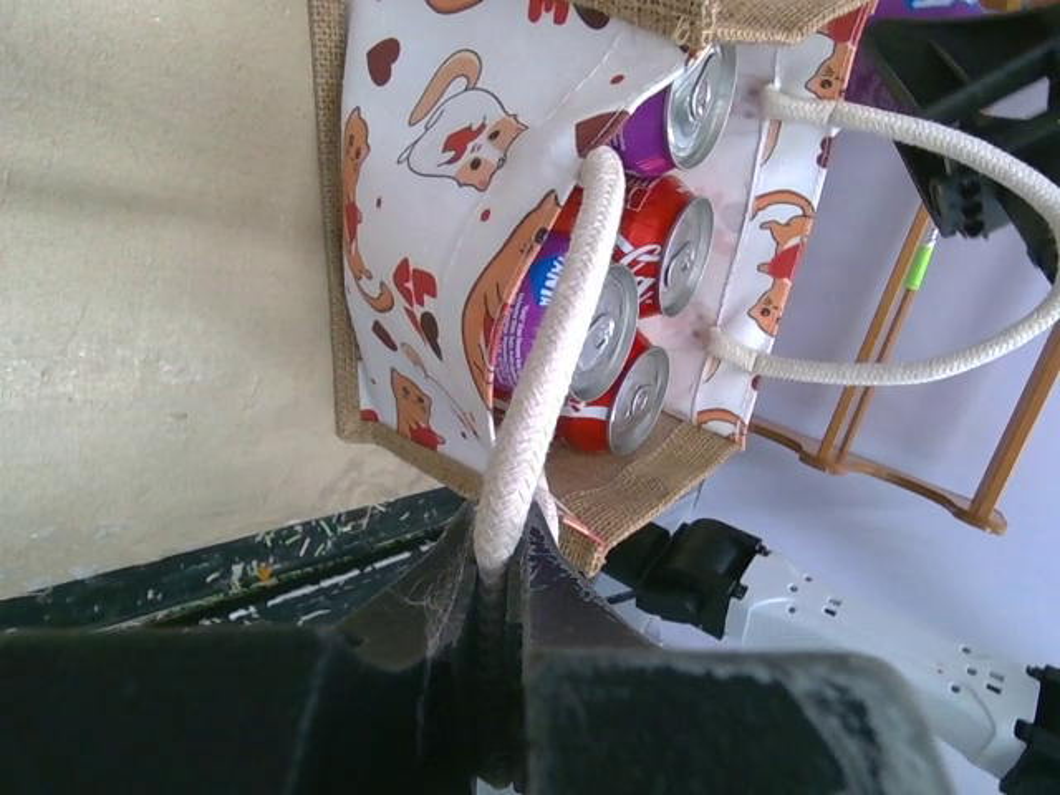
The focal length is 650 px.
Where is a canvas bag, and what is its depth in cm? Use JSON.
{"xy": [613, 496], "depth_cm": 27.0}
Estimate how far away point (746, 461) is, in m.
0.825
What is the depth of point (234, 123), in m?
0.224
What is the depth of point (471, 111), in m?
0.194
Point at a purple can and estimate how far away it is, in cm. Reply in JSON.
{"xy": [613, 330], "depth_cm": 25.0}
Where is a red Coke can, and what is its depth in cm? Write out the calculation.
Location: (668, 222)
Edges: (649, 315), (675, 178)
Apparent size = √((675 − 649)² + (315 − 178)²) = 139 px
True size ≈ 5.9 cm
Depth = focal length × true size / apparent size = 650 × 5.9 / 139 = 27.6 cm
